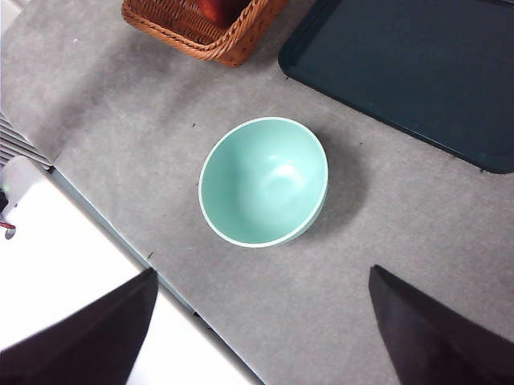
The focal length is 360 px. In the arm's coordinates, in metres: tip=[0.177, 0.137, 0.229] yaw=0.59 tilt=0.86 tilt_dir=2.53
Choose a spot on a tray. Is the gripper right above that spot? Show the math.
Tray: at (409, 67)
Going straight down, the gripper lands at: (358, 321)
Gap right in the picture ≈ 0.073 m
Gap up in the picture ≈ 0.231 m
Picture right, in the arm's axes = (cos(yaw), sin(yaw)) = (cos(0.59), sin(0.59)) = (0.831, 0.556)
Picture up, in the arm's axes = (-sin(yaw), cos(yaw)) = (-0.556, 0.831)
Move = gap right × picture right + gap up × picture up = 0.073 × (0.831, 0.556) + 0.231 × (-0.556, 0.831) = (-0.068, 0.233) m
New position = tip + move = (0.177, 0.137) + (-0.068, 0.233) = (0.109, 0.370) m
Length of the move = √((-0.068)² + 0.233²) = 0.243 m
Lined up (within 0.02 m)? 0.243 ≥ 0.02, so no
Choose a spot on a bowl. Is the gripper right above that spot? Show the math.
Bowl: at (264, 181)
Going straight down, the gripper lands at: (358, 321)
Gap right in the picture ≈ -0.078 m
Gap up in the picture ≈ 0.133 m
Picture right, in the arm's axes = (cos(yaw), sin(yaw)) = (cos(0.59), sin(0.59)) = (0.831, 0.556)
Picture up, in the arm's axes = (-sin(yaw), cos(yaw)) = (-0.556, 0.831)
Move = gap right × picture right + gap up × picture up = -0.078 × (0.831, 0.556) + 0.133 × (-0.556, 0.831) = (-0.139, 0.067) m
New position = tip + move = (0.177, 0.137) + (-0.139, 0.067) = (0.038, 0.204) m
Length of the move = √((-0.139)² + 0.067²) = 0.154 m
Lined up (within 0.02 m)? 0.154 ≥ 0.02, so no
